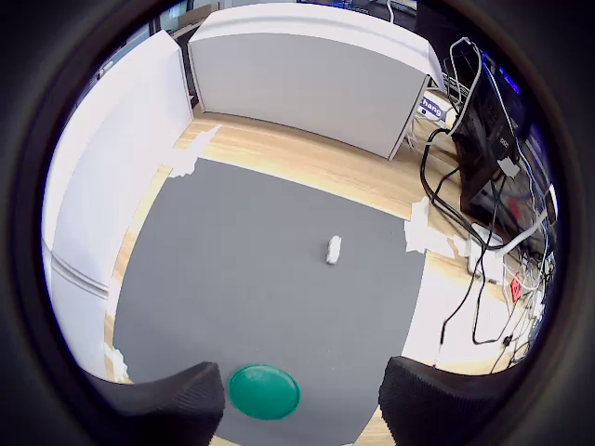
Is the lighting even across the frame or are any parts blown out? It's uneven, with the bench at lower right close to blown out and the outer edges dark.
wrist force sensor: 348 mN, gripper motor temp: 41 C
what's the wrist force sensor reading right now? The wrist force sensor reads 348 mN.
In terms of distance from the camera, by what margin does point [218, 123] exceed the point @ [265, 391]? No need to be exact. Point [218, 123] sits 152 mm further back.
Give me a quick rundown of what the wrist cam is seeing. A fisheye view looks down on a grey work surface taped to a wooden table, with a green disc near the gripper fingers and a small white object further up. White panels stand along the left and back. A tangle of cables and some dark electronics sit on the right.
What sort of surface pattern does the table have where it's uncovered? It has a light wood grain look.
how far away is the point @ [334, 249] from the camera in this shot
No need to be exact. It's roughly 301 mm from the lens.
depth check: point [287, 70] beyond point [332, 59]? (Y/N) Y
